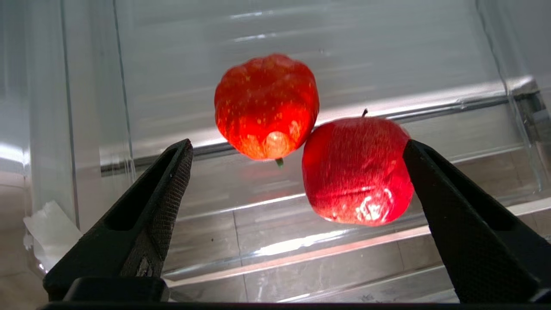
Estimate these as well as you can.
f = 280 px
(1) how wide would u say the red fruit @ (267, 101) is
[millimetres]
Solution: 73mm
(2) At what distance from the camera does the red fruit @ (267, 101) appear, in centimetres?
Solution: 18.2cm
